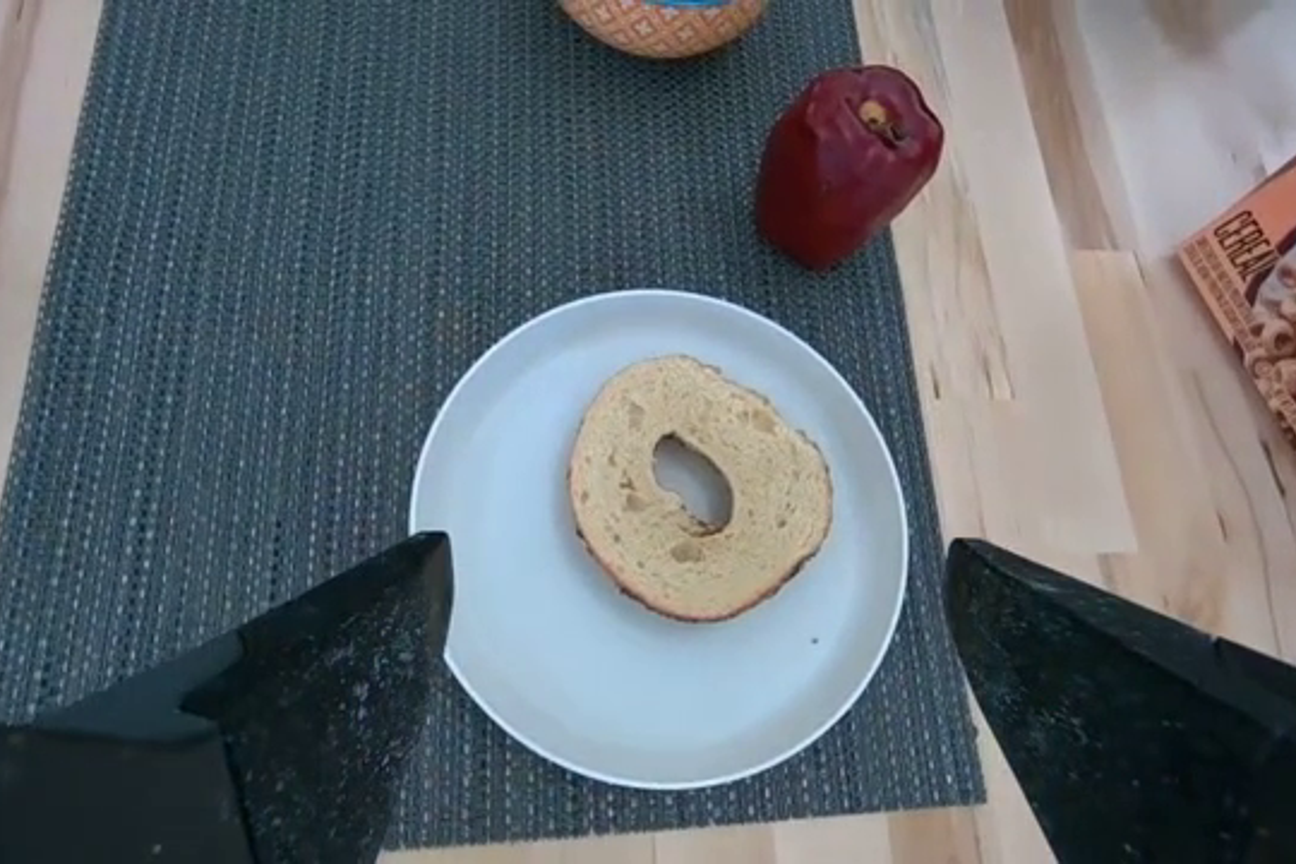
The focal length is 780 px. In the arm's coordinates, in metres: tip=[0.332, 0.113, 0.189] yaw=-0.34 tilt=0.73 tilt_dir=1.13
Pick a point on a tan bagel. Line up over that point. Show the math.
Tan bagel: pixel (699, 572)
Where the gripper would land: (608, 674)
Offset right in the picture ≈ 0.032 m
Offset up in the picture ≈ 0.036 m
Picture right, in the arm's axes = (cos(yaw), sin(yaw)) = (cos(-0.34), sin(-0.34)) = (0.943, -0.333)
Picture up, in the arm's axes = (-sin(yaw), cos(yaw)) = (0.333, 0.943)
Move = offset right * picture right + offset up * picture up = 0.032 * (0.943, -0.333) + 0.036 * (0.333, 0.943) = (0.042, 0.023) m
Target = tip + move = (0.332, 0.113) + (0.042, 0.023) = (0.374, 0.136) m
Distance to move = sqrt(0.042^2 + 0.023^2) = 0.048 m
Lined up already (within 0.02 m)? 0.048 >= 0.02, so no
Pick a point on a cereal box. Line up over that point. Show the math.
Cereal box: pixel (1285, 262)
Where the gripper would land: (608, 674)
Offset right in the picture ≈ 0.301 m
Offset up in the picture ≈ 0.178 m
Picture right, in the arm's axes = (cos(yaw), sin(yaw)) = (cos(-0.34), sin(-0.34)) = (0.943, -0.333)
Picture up, in the arm's axes = (-sin(yaw), cos(yaw)) = (0.333, 0.943)
Move = offset right * picture right + offset up * picture up = 0.301 * (0.943, -0.333) + 0.178 * (0.333, 0.943) = (0.343, 0.068) m
Target = tip + move = (0.332, 0.113) + (0.343, 0.068) = (0.675, 0.181) m
Distance to move = sqrt(0.343^2 + 0.068^2) = 0.350 m
Lined up already (within 0.02 m)? 0.350 >= 0.02, so no
